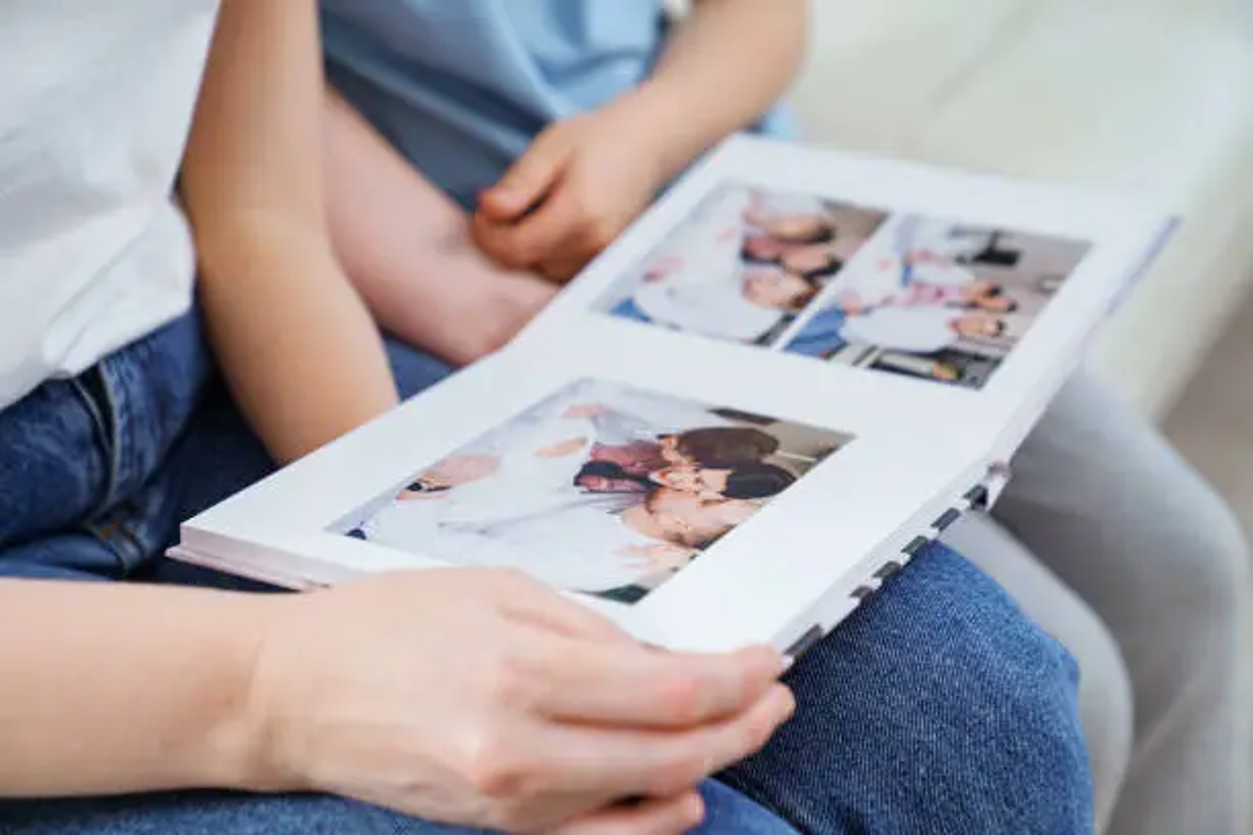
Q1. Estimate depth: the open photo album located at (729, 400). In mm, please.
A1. 869 millimeters

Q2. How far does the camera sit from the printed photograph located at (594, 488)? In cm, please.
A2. 81.3 centimeters

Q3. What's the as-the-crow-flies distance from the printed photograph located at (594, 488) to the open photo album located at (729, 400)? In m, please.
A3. 0.078 meters

